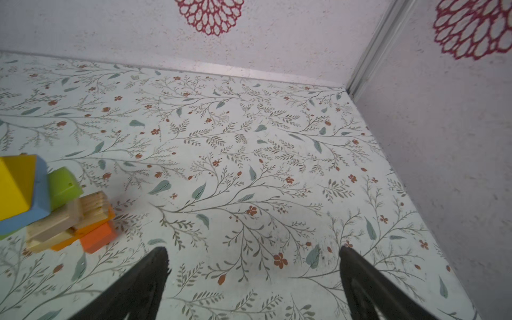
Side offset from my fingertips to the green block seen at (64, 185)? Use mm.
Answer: 175 to the left
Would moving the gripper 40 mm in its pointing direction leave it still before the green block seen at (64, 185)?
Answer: Yes.
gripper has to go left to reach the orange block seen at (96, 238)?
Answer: Yes.
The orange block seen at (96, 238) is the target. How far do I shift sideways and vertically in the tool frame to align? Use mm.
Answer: 180 to the left, then 85 down
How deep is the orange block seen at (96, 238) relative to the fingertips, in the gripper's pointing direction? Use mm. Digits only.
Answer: 85
